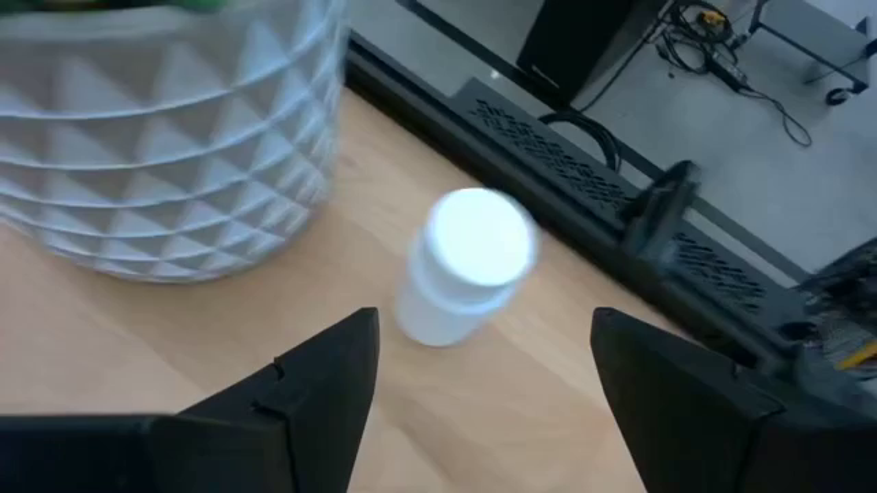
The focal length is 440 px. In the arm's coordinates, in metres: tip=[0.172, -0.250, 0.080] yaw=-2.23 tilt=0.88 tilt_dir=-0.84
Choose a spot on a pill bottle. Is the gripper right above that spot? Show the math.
Pill bottle: at (463, 267)
Where the gripper would land: (417, 393)
Offset right in the picture ~ 0.000 m
Offset up in the picture ~ 0.024 m
Picture right, in the arm's axes = (cos(yaw), sin(yaw)) = (cos(-2.23), sin(-2.23)) = (-0.612, -0.790)
Picture up, in the arm's axes = (-sin(yaw), cos(yaw)) = (0.790, -0.612)
Move = offset right * picture right + offset up * picture up = 0.000 * (-0.612, -0.790) + 0.024 * (0.790, -0.612) = (0.019, -0.015) m
Goal = tip + move = (0.172, -0.250) + (0.019, -0.015) = (0.191, -0.265) m
Distance to move = sqrt(0.019**2 + (-0.015)**2) = 0.024 m
Lined up (within 0.02 m)? 0.024 >= 0.02, so no
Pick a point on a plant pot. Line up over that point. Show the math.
Plant pot: at (163, 123)
Where the gripper would land: (417, 393)
Offset right in the picture ~ -0.078 m
Offset up in the picture ~ 0.036 m
Picture right, in the arm's axes = (cos(yaw), sin(yaw)) = (cos(-2.23), sin(-2.23)) = (-0.612, -0.790)
Picture up, in the arm's axes = (-sin(yaw), cos(yaw)) = (0.790, -0.612)
Move = offset right * picture right + offset up * picture up = -0.078 * (-0.612, -0.790) + 0.036 * (0.790, -0.612) = (0.076, 0.040) m
Goal = tip + move = (0.172, -0.250) + (0.076, 0.040) = (0.248, -0.210) m
Distance to move = sqrt(0.076**2 + 0.040**2) = 0.086 m
Already lined up (within 0.02 m)? 0.086 >= 0.02, so no
